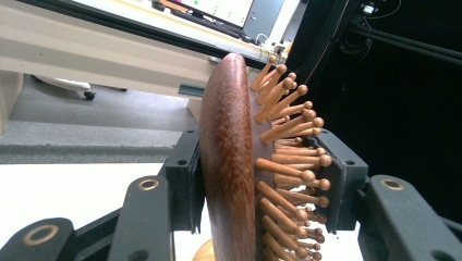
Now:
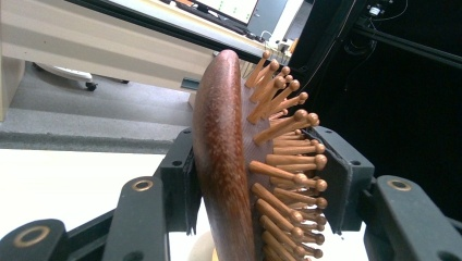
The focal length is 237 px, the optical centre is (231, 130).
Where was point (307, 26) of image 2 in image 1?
[302, 27]
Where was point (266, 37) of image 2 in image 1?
[262, 40]
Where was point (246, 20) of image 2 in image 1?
[241, 23]
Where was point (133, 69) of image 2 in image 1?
[131, 77]
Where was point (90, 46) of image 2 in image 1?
[86, 56]
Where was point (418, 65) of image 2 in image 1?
[415, 62]
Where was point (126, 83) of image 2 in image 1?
[125, 91]
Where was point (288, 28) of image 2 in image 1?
[285, 30]
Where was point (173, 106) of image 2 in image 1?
[172, 112]
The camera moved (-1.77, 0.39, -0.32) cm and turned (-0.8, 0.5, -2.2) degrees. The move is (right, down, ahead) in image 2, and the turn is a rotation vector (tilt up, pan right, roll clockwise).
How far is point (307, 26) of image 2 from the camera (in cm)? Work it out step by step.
Match in image 1: (302, 27)
Lens distortion: small
Corrected for the turn = (302, 27) rotated by (0.8, -0.5, 2.2) degrees = (304, 26)
Disparity in x = 304 - 307 = -3 px, too small to triangulate
Depth by eye ≈ 118.5 cm
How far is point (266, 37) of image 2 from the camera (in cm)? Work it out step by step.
Match in image 1: (262, 40)
Lens distortion: small
Corrected for the turn = (262, 40) rotated by (0.8, -0.5, 2.2) degrees = (264, 38)
Disparity in x = 264 - 266 = -2 px, too small to triangulate
Depth by eye ≈ 162.4 cm
